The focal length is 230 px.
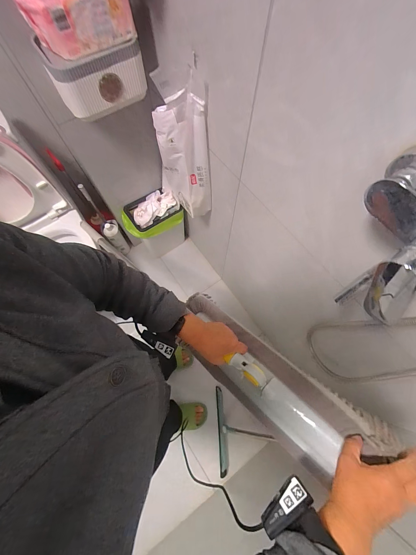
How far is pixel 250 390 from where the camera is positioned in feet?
1.52

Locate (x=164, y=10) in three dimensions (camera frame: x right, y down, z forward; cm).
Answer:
(-9.5, -58.8, 50.8)

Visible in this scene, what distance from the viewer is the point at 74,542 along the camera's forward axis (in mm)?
141

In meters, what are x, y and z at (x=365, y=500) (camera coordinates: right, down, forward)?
(0.189, 0.268, 0.277)

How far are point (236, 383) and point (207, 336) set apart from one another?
0.434ft

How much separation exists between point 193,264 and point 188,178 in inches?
26.61

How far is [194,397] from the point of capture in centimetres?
114.0

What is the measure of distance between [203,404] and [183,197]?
957 mm

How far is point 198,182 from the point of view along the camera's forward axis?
2.477ft

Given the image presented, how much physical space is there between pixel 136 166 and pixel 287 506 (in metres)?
1.16

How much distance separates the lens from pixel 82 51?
1.728ft

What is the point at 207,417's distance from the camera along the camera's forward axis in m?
1.10

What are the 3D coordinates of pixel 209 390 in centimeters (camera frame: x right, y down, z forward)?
(0.9, 56.6, 115.6)

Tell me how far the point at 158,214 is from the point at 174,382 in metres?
0.84

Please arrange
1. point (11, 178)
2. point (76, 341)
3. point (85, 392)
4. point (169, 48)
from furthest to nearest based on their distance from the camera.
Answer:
point (11, 178), point (169, 48), point (76, 341), point (85, 392)

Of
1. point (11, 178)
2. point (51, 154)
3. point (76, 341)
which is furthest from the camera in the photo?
point (51, 154)

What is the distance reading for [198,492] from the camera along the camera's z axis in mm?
998

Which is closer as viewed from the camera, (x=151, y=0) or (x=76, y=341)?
(x=76, y=341)

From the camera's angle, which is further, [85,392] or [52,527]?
[85,392]

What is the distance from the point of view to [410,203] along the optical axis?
25.1 cm

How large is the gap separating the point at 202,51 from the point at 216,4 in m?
0.22

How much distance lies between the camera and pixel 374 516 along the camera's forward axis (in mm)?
270

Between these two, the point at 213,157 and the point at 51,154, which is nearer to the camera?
the point at 213,157
